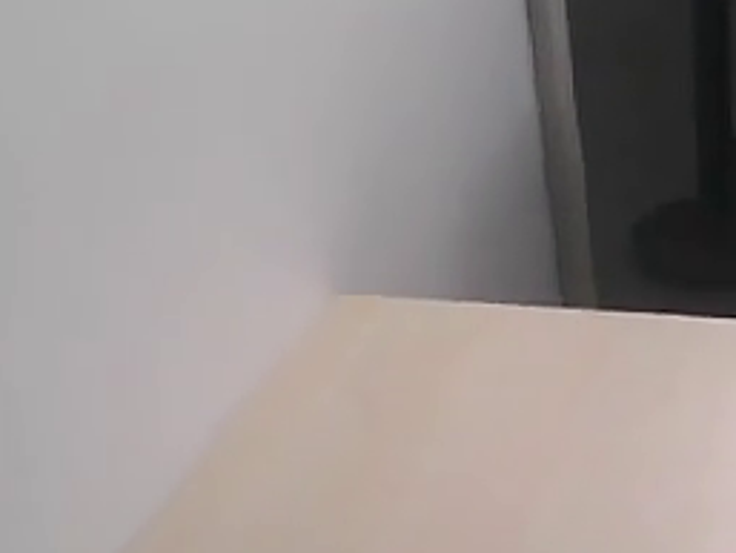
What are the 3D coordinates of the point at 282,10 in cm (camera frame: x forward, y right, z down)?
(106.6, -6.2, -19.6)

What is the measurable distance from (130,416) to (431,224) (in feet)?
1.699

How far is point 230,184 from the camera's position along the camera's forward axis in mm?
1013

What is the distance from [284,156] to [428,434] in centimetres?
25.1

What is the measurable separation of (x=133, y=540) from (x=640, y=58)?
284.5 centimetres

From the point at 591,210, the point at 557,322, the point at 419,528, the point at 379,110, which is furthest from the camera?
the point at 591,210

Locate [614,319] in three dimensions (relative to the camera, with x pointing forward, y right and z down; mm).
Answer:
(1061, 187, 32)

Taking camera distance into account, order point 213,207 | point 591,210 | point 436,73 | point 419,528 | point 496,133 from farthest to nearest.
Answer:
point 591,210
point 496,133
point 436,73
point 213,207
point 419,528

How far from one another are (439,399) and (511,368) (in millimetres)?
62

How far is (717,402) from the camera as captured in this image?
94.2 cm

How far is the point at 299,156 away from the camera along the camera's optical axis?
43.53 inches

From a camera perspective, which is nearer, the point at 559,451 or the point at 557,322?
the point at 559,451

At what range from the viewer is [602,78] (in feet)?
11.407

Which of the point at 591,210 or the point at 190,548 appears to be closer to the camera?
the point at 190,548

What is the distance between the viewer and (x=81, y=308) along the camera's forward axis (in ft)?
2.823

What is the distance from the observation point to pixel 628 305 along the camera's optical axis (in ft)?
8.294

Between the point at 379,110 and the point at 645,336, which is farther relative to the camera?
the point at 379,110

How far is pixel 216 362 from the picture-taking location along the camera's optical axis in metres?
1.005

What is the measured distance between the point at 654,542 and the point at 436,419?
0.208 meters

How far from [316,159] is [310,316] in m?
0.125

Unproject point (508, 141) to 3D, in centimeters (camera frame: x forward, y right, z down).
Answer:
(156.5, 15.6, -14.9)

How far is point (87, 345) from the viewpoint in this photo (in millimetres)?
868

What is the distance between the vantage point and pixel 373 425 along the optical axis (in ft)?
3.256
